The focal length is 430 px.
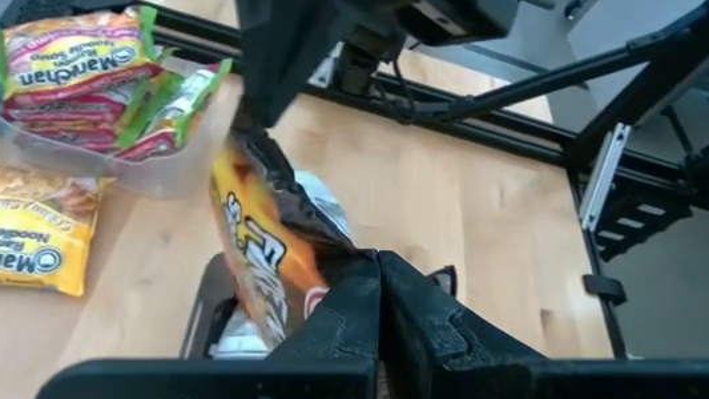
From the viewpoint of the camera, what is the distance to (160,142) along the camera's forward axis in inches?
15.19

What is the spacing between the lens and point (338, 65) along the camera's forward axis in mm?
588

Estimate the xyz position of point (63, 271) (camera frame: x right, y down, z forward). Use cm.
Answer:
(-25.2, 6.3, 36.0)

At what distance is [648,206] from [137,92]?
2.508 ft

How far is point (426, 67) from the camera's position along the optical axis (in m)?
0.716

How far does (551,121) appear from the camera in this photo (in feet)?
2.390

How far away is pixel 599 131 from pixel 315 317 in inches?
26.24

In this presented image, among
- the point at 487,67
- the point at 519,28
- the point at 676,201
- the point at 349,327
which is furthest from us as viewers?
the point at 519,28

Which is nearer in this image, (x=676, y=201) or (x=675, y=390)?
(x=675, y=390)

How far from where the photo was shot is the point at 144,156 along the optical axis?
394 millimetres

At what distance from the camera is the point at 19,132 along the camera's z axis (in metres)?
0.389

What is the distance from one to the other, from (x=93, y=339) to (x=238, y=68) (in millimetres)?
379

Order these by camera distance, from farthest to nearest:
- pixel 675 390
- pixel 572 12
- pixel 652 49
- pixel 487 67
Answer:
1. pixel 572 12
2. pixel 487 67
3. pixel 652 49
4. pixel 675 390

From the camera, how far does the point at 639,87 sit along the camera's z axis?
21.97 inches

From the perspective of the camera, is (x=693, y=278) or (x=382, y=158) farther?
(x=693, y=278)

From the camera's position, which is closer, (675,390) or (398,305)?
(675,390)

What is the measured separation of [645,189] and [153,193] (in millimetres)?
718

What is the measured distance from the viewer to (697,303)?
1756 millimetres

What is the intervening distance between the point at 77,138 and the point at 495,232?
48.3cm

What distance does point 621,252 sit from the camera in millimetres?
807

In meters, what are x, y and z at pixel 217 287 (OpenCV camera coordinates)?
(-0.113, 0.073, 0.350)

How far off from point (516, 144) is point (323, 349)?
65.2cm

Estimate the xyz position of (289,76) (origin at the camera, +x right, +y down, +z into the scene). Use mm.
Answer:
(-24, -46, 160)
